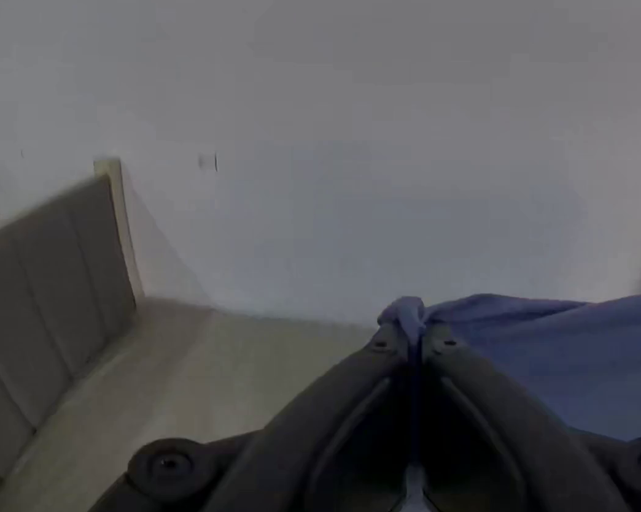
How far away does point 209,251 sit from the point where this was shot?
A. 24.0 in
B. 33.7 in
B

Which of these is closer to the viewer: point 259,158 or point 212,417?
A. point 212,417
B. point 259,158
A

Which is more close to camera, point 252,365 or point 510,40?
A. point 252,365
B. point 510,40
B

Along the viewing direction, how far away is point 619,211?
A. 6.7 in
B. 3.5 in
C. 25.1 in
D. 13.0 in
C

i need the depth for point 366,87
A. 41.1 in
B. 118.4 in
C. 69.7 in
D. 24.2 in
D

how far point 259,158 from point 212,417
A. 20.7 in
B. 46.4 in
C. 31.0 in
A

